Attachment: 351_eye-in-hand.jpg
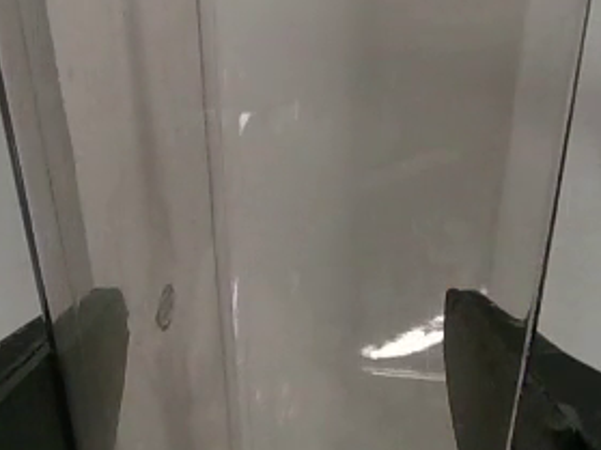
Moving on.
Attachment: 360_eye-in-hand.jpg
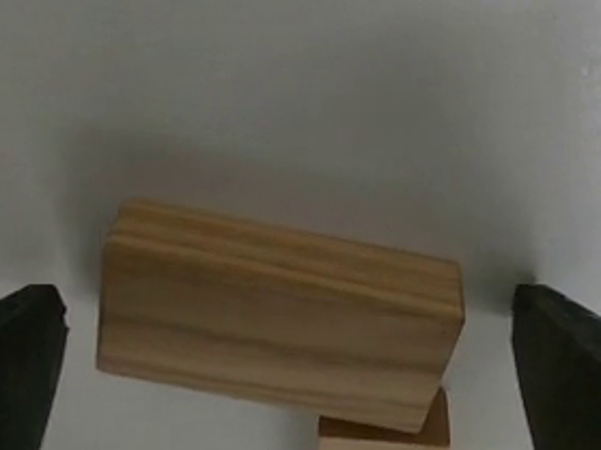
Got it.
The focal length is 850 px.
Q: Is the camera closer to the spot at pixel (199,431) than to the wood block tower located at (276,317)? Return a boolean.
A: false
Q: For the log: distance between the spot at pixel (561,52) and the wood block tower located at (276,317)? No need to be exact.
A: My estimate is 61 millimeters.
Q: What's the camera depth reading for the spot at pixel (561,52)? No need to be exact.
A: 121 millimeters, roughly.
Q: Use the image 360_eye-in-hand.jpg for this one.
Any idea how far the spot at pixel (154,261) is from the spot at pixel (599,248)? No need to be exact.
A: Close to 74 millimeters.
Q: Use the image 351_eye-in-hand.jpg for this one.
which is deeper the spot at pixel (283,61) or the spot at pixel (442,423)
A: The spot at pixel (442,423), I'd say.
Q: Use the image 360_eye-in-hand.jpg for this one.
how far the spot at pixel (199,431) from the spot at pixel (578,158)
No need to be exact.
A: Somewhere around 98 millimeters.
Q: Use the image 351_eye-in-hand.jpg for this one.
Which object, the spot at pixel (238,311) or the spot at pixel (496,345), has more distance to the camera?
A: I'd go with the spot at pixel (238,311).
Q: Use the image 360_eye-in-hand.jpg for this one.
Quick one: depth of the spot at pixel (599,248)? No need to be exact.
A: Its depth is about 141 millimeters.
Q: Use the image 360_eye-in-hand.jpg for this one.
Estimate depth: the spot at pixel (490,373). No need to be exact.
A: That's 161 millimeters.
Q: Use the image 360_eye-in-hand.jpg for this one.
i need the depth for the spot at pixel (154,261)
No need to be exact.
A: The camera is 135 millimeters from the spot at pixel (154,261).
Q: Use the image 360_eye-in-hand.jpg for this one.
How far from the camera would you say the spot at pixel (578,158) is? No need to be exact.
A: Somewhere near 131 millimeters.
